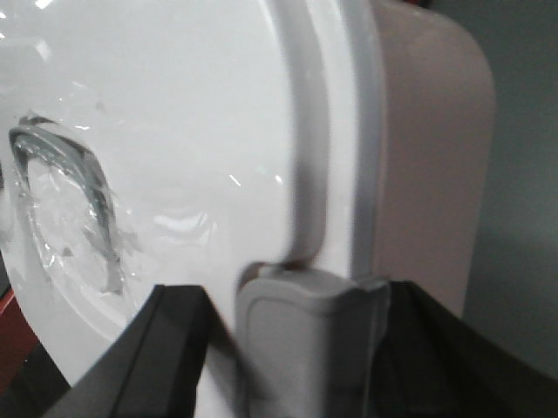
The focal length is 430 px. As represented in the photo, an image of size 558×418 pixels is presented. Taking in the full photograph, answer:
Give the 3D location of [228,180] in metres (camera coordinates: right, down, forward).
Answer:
(-0.011, -0.003, 0.100)

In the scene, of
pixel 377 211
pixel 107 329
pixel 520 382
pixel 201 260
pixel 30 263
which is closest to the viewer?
pixel 520 382

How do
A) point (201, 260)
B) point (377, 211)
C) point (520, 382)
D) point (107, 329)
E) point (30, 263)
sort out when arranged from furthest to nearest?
point (30, 263)
point (107, 329)
point (201, 260)
point (377, 211)
point (520, 382)

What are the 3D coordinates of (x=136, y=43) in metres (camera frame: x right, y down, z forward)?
(-0.035, -0.038, 0.109)

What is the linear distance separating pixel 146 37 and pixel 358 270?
0.075 m

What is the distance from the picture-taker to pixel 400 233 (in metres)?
0.100

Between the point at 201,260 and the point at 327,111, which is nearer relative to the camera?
the point at 327,111

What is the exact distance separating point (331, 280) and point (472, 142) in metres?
0.060

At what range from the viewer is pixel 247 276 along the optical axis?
10.0cm

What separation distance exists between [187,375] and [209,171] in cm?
4.6

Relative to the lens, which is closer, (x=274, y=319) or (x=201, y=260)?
(x=274, y=319)

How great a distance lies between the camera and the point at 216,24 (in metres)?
0.090

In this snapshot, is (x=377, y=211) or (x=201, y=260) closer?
(x=377, y=211)

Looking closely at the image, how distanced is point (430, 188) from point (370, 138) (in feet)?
0.096

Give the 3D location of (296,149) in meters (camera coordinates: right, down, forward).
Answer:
(0.004, -0.009, 0.085)

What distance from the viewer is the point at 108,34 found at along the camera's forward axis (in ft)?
0.380

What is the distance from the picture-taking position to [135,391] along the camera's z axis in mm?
71

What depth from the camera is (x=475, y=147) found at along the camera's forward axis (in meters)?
0.119

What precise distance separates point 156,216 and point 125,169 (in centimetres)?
1.8

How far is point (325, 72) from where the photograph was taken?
8.4cm

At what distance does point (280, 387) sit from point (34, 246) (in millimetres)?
184

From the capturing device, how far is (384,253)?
9.6 cm

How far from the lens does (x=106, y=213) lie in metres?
0.149
